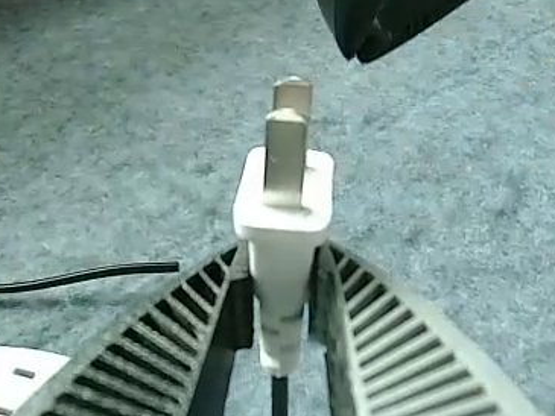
### Camera-to-surface at <488, 43> range in metres?
0.367 meters.

### Which is nearest the camera out of the surface at <546, 52> and the white two-prong plug at <285, 201>?
The white two-prong plug at <285, 201>.

### Tell me the distance between the white two-prong plug at <285, 201> and the surface at <488, 43>. Answer in metres.
0.288 meters.

### the depth at the surface at <250, 208> in metres?
0.119 meters.

### What is the Euclidean distance between the surface at <250, 208> and the surface at <307, 55> in metres?
0.257 meters.

### What distance separates the surface at <514, 351> from the camera in metres?
0.234 meters.

### What's the range from the camera to the surface at <307, 55> in metres?
0.361 meters.

### Which is the more faraway one, the surface at <542, 201> or the surface at <424, 3>?
The surface at <542, 201>.

